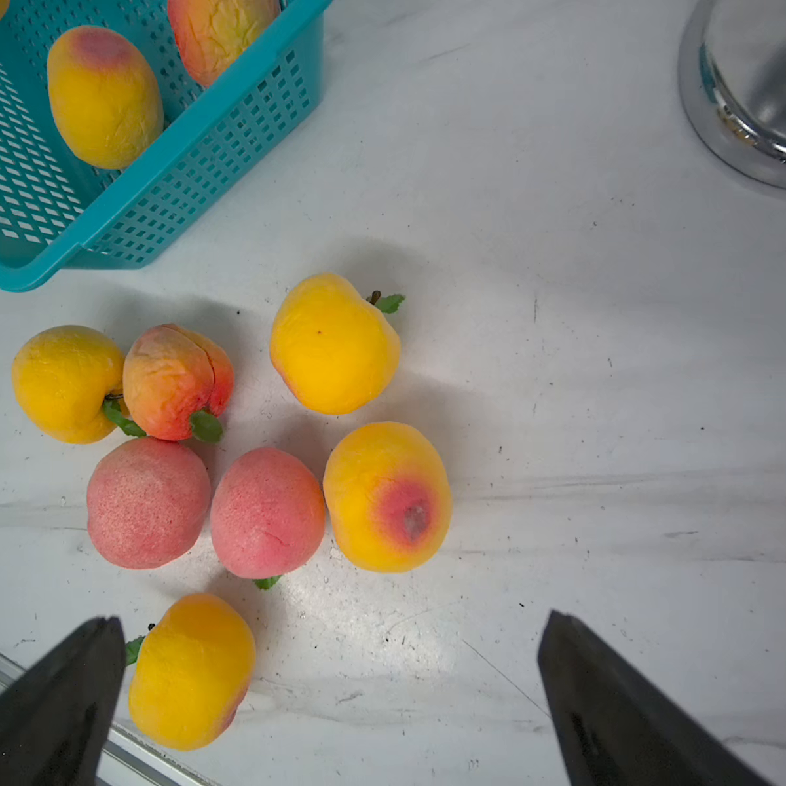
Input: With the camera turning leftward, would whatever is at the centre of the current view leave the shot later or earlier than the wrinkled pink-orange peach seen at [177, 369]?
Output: earlier
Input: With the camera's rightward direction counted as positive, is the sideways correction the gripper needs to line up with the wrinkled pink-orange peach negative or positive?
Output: negative
